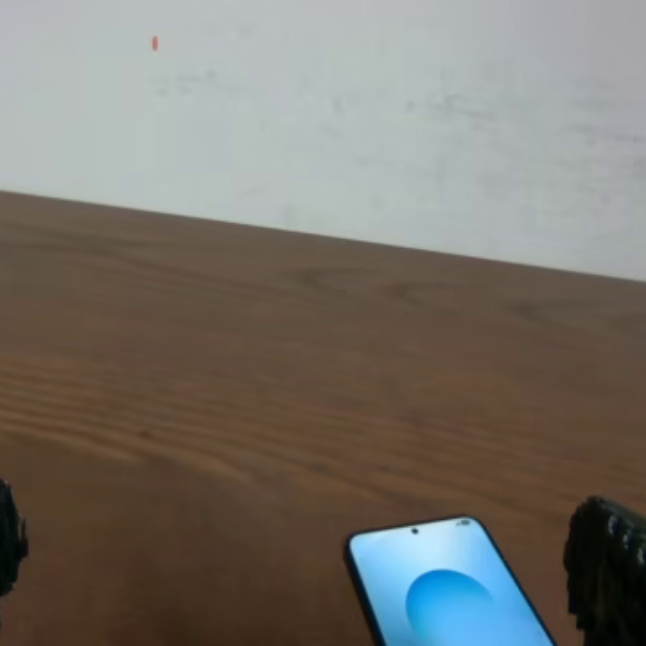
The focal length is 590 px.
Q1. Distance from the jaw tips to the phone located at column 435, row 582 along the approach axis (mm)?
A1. Roughly 117 mm.

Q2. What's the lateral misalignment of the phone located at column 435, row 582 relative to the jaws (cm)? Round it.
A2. Estimate: 7 cm to the right.

